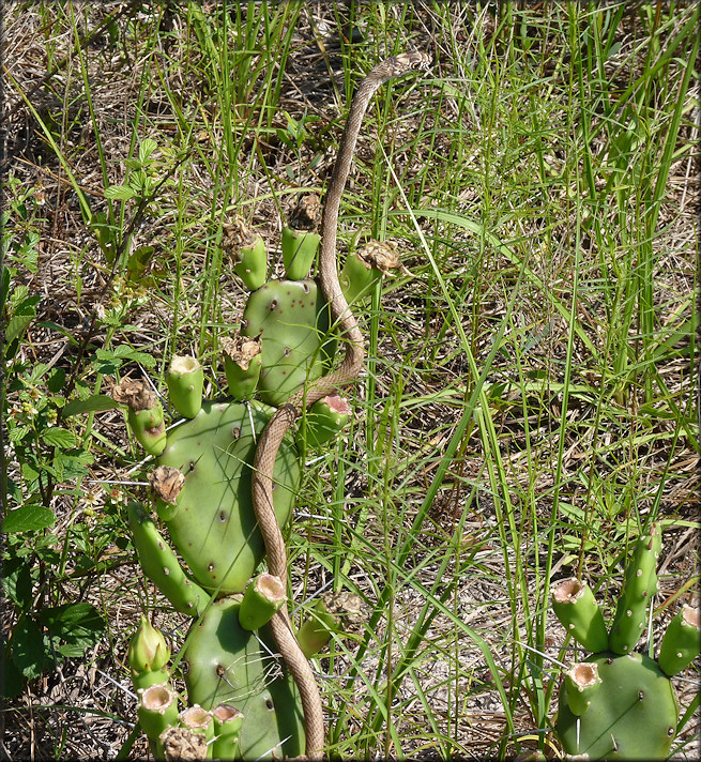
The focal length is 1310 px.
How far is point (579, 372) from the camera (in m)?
1.284
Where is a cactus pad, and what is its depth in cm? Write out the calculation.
Location: (225, 491)
Edge pixels: (221, 592), (229, 404)
Span in pixels = sqrt((229 - 221)**2 + (592 - 404)**2) = 188 px
Actual span ~ 12.9 cm
Distance from the camera = focal length * actual span / span in pixels = 1310 * 12.9 / 188 = 89.9 cm
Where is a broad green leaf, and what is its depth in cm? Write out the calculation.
Location: (74, 623)
Edge pixels: (39, 614), (104, 630)
Span in pixels = sqrt((104 - 39)**2 + (630 - 614)**2) = 67 px
Actual span ~ 5.2 cm
Distance from the camera = focal length * actual span / span in pixels = 1310 * 5.2 / 67 = 101.7 cm
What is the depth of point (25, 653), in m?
0.986
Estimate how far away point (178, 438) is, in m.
0.890
